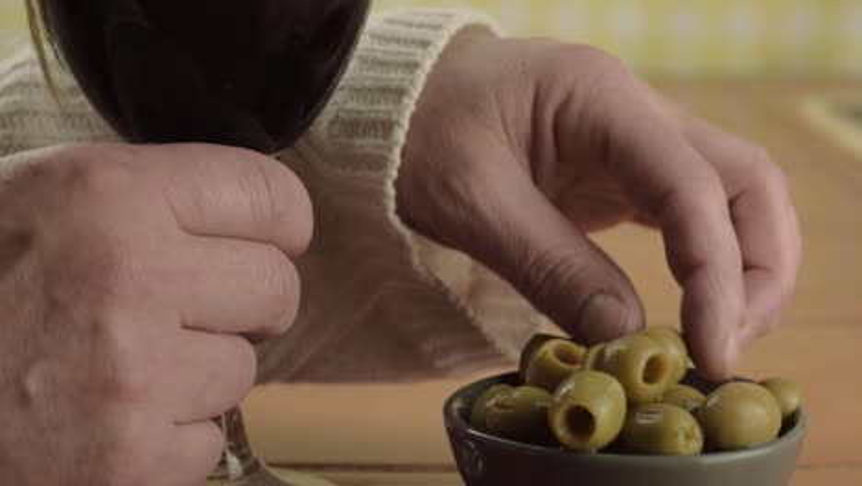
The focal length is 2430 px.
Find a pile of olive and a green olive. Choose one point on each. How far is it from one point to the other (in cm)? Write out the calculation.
Pile of olive: at (629, 402), depth ≈ 70.2 cm
Green olive: at (739, 416), depth ≈ 68.5 cm
Difference across the image ≈ 3.0 cm
Depth difference = 70.2 - 68.5 = 1.7 cm
Distance = √(difference across the image² + depth difference²) = √(3.0² + 1.7²) = 3.4 cm
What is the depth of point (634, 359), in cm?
70.5
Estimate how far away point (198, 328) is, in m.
0.69
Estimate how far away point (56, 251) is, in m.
0.67
